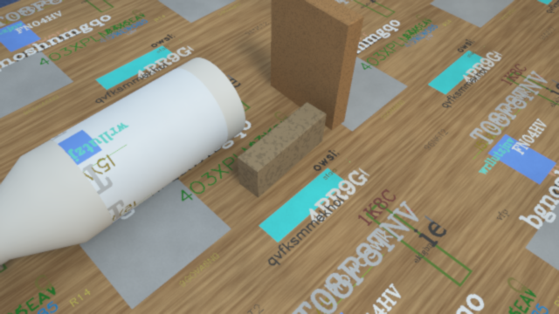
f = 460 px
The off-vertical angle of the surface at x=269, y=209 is 90 deg.
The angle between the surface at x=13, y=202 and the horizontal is 28 deg.
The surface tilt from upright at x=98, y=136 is 82 deg.
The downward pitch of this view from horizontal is 50 deg.
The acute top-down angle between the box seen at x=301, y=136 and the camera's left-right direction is 48 deg.
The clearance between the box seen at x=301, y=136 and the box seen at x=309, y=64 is 1.2 centimetres.
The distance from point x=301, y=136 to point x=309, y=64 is 5.1 centimetres.
